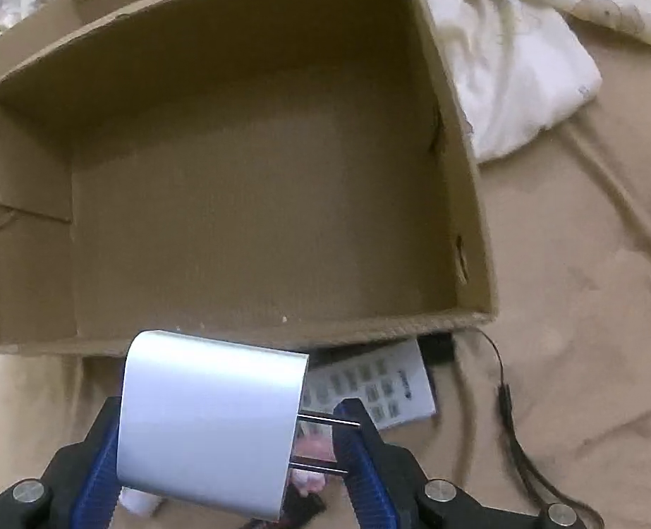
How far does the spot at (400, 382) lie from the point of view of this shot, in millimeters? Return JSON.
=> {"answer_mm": 218}
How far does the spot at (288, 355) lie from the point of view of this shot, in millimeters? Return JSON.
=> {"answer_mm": 96}
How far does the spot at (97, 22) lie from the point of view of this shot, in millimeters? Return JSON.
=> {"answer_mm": 202}
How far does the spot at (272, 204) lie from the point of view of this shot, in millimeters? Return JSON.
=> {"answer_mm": 279}
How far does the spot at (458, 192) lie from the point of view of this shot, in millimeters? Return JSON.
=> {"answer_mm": 193}
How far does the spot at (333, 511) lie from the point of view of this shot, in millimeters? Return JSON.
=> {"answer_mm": 217}
